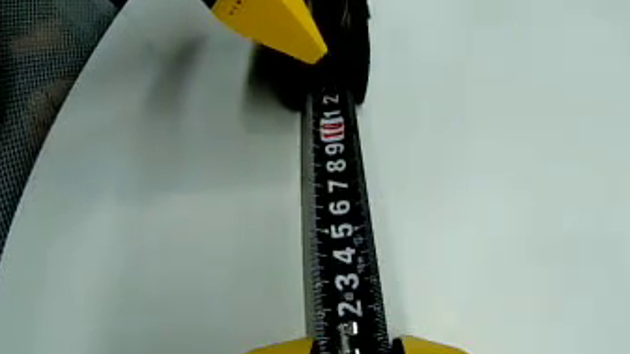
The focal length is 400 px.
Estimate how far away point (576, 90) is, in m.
0.206
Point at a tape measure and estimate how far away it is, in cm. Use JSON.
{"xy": [346, 311], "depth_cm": 11.6}
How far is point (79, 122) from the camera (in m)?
0.209
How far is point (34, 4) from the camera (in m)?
0.225
